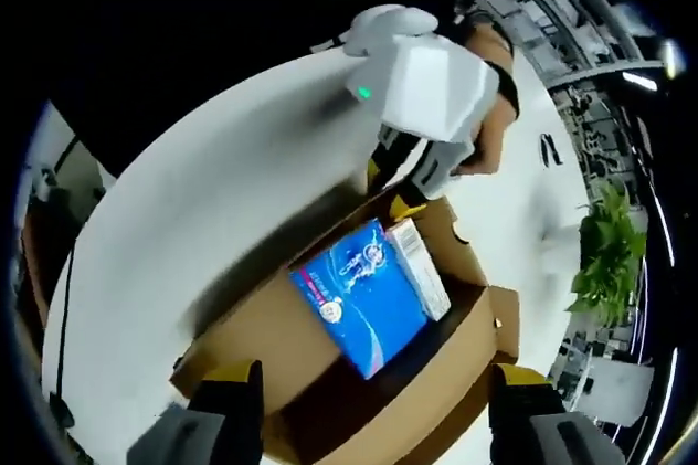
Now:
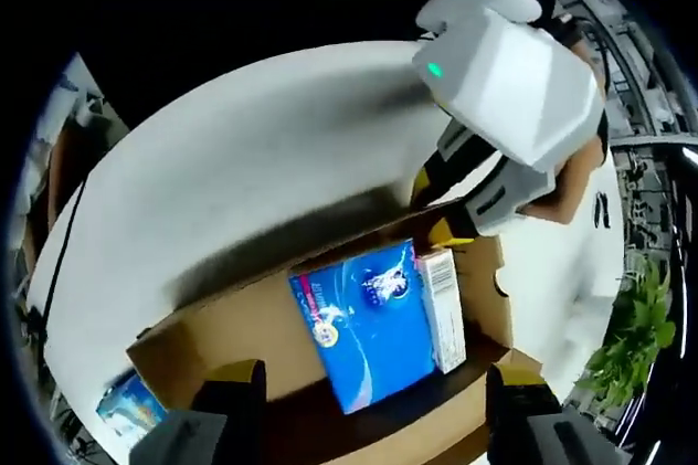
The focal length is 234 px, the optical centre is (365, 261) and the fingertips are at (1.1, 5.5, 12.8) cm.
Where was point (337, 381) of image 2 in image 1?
[351, 352]
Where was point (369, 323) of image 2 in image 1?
[364, 293]
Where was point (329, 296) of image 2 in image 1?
[326, 279]
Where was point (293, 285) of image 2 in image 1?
[294, 279]
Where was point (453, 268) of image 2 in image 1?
[417, 233]
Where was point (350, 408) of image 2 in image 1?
[369, 372]
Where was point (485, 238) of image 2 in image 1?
[434, 201]
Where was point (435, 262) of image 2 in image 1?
[400, 231]
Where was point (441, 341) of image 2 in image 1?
[425, 294]
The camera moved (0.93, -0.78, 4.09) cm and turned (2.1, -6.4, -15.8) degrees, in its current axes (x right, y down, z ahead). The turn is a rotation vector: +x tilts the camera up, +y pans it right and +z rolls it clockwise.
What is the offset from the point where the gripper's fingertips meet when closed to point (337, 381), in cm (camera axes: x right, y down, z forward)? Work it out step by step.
Match in image 1: (351, 352)
Lens distortion: too large to triangulate
Depth ≈ 16.8 cm
Right of the camera ≈ -2.3 cm
Down from the camera ≈ 9.6 cm
From the fingertips = (right, down, depth) − fingertips = (-2.3, 9.6, 16.8) − (1.1, 5.5, 12.8) = (-3.4, 4.1, 4.0) cm
Would the fingertips close on that exact spot? no
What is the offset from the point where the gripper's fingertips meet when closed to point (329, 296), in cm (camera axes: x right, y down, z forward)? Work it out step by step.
Match in image 1: (326, 279)
Lens distortion: small
With the camera's turn undone = (326, 279) rotated by (-2.1, 6.4, 15.8) degrees = (348, 280)
Shift in x = 348 − 329 = 19 px
Pixels from centre = 348 − 365 = -17 px
Depth = (focal length × move right − pixels from centre × move ahead) ÷ shift = (234 × 0.93 − (-17) × 4.09) ÷ 19 = (217.62 − (-69.53)) ÷ 19 = 287.15 ÷ 19 = 15.1 cm
Right of the camera = (x − centre x) × depth ÷ focal length = (329 − 365) × 15.1 ÷ 234 = -2.3 cm
Down from the camera = (y − centre y) × depth ÷ focal length = (296 − 261) × 15.1 ÷ 234 = 2.3 cm
From the fingertips = (right, down, depth) − fingertips = (-2.3, 2.3, 15.1) − (1.1, 5.5, 12.8) = (-3.4, -3.2, 2.3) cm
Would the fingertips close on that exact spot? no
